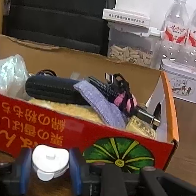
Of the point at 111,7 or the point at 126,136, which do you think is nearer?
the point at 126,136

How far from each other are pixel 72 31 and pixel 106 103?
344 mm

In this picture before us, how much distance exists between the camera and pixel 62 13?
51.1cm

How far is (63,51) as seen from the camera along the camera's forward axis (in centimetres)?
39.3

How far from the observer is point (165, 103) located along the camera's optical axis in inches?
10.14

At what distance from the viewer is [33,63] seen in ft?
1.362

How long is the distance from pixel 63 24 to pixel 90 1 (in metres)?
0.086

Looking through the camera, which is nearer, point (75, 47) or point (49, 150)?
point (49, 150)

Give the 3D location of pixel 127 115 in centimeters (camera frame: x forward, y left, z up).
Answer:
(24.3, -3.1, -1.8)

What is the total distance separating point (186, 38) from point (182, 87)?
5.30 inches

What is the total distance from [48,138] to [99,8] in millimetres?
376

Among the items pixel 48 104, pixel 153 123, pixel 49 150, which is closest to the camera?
pixel 49 150

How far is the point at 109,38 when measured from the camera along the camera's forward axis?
0.495 m

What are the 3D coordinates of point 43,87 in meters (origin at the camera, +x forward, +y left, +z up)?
(0.224, 0.054, 0.010)

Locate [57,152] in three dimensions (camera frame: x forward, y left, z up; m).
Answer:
(0.147, 0.026, -0.036)

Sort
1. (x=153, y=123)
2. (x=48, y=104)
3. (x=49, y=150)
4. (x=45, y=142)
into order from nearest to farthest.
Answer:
(x=49, y=150), (x=45, y=142), (x=48, y=104), (x=153, y=123)

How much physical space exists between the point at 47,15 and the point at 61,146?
42.0 centimetres

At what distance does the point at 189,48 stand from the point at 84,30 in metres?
0.257

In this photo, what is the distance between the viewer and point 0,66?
0.779ft

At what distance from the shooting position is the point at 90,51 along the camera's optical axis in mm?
520

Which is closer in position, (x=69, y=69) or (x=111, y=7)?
(x=69, y=69)

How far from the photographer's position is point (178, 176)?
245 millimetres

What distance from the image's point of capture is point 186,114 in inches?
16.35
